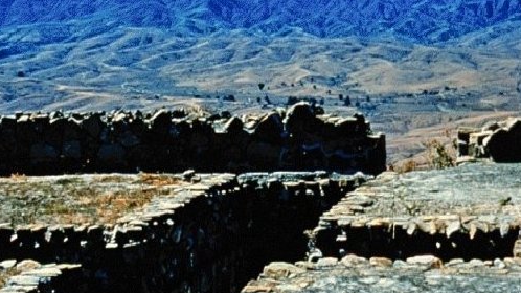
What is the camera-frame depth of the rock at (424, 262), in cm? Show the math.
Opposite edges: (405, 261), (442, 262)
True size across the view ≈ 38.4 cm
Apparent size = sqrt((442 - 405)^2 + (262 - 261)^2) = 37 px
Focal length ≈ 900 px
Depth = focal length * true size / apparent size = 900 * 38.4 / 37 = 934.1 cm
